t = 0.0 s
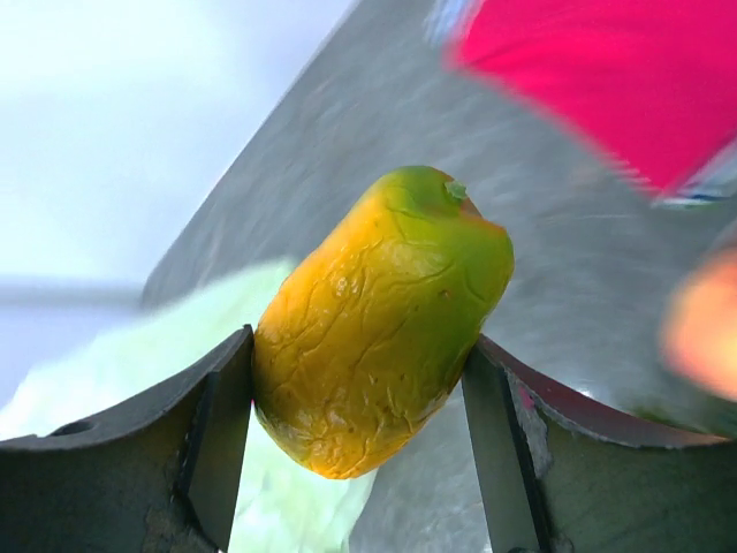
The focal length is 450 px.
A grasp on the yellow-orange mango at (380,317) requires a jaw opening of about 0.053 meters.
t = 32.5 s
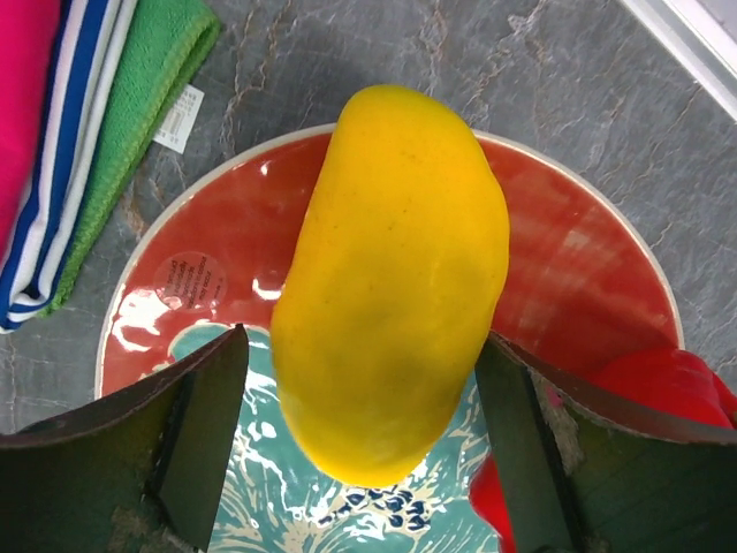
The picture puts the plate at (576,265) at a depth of 0.158 meters.
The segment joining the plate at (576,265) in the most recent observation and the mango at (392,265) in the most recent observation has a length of 0.080 meters.
